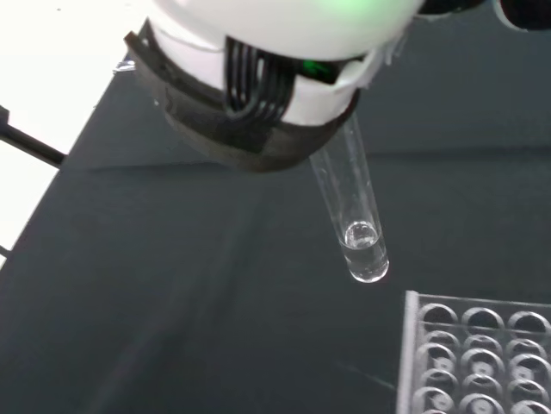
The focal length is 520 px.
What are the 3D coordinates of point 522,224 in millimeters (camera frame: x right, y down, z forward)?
(186, 13, 404)

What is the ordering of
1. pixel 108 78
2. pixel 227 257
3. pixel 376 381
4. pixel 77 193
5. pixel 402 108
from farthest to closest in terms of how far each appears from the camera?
pixel 108 78
pixel 77 193
pixel 402 108
pixel 227 257
pixel 376 381

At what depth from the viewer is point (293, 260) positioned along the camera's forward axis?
17.46 inches

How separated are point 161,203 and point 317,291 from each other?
199 mm

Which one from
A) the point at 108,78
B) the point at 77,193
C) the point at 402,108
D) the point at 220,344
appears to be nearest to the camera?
the point at 220,344

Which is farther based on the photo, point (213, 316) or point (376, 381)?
point (213, 316)

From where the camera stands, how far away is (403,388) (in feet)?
0.94

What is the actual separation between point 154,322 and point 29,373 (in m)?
0.12

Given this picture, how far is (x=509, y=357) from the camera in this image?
0.34 metres

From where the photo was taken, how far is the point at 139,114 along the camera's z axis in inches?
25.16

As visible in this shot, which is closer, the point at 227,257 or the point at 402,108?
the point at 227,257

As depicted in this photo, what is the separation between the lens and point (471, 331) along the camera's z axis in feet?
1.15

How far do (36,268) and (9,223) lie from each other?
1.198ft

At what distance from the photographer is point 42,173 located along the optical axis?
2.932ft

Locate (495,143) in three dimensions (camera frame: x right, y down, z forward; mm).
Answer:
(188, -56, 458)

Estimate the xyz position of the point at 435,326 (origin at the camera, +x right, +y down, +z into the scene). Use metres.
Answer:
(0.102, 0.077, 0.344)

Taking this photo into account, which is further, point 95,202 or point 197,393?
point 95,202

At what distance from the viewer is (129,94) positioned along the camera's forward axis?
672 millimetres

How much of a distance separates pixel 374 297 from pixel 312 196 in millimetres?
120

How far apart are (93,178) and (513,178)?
0.43m

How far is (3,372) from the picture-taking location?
458 mm

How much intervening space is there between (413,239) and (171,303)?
21.0 cm

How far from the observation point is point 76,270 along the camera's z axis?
50.9cm
